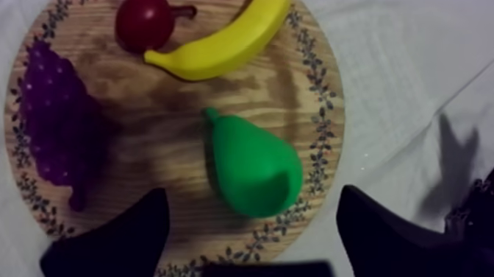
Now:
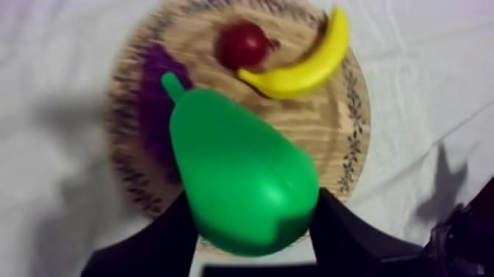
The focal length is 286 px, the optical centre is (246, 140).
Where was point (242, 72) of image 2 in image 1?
[147, 54]
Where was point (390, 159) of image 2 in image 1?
[380, 139]
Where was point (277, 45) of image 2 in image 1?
[195, 12]
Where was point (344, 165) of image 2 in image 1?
[312, 156]
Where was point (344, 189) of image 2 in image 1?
[316, 189]
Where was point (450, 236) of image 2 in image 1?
[470, 223]
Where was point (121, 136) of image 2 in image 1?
[26, 158]
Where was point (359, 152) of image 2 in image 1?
[332, 135]
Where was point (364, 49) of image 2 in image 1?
[322, 0]
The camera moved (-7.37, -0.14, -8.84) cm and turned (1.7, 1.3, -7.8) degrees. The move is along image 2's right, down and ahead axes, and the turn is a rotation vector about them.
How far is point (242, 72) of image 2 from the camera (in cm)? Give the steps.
In image 1: (147, 54)
Lens distortion: too large to triangulate
Depth by eye ≈ 31.4 cm
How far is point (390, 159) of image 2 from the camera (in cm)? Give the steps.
In image 1: (380, 139)
Lens distortion: too large to triangulate
Depth by eye ≈ 38.8 cm
